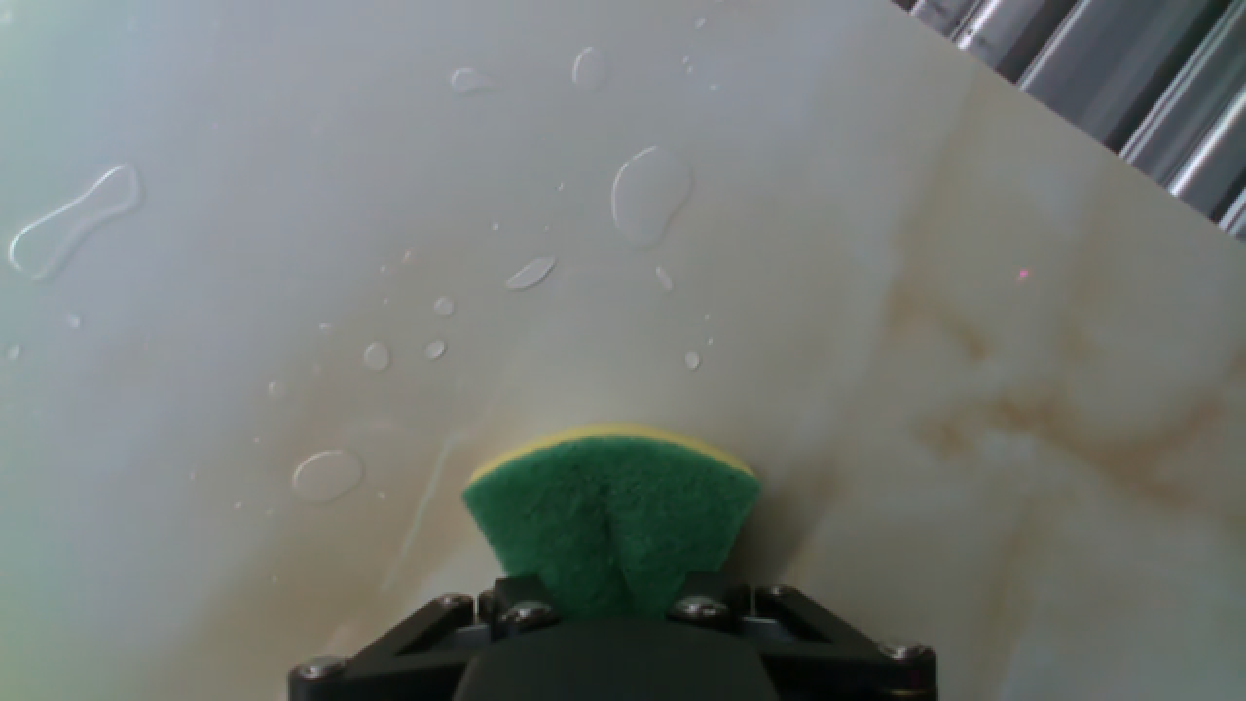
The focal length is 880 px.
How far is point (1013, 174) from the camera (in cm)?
26.6
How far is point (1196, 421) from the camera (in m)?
0.275
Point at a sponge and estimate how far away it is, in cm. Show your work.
Pixel: (608, 507)
Endpoints: (477, 521), (742, 521)
Span in pixels = 742 − 477 = 265 px
Real span ≈ 5.5 cm
Distance from the camera = focal length × real span ÷ span in pixels = 880 × 5.5 ÷ 265 = 18.3 cm
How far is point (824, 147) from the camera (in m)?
0.262
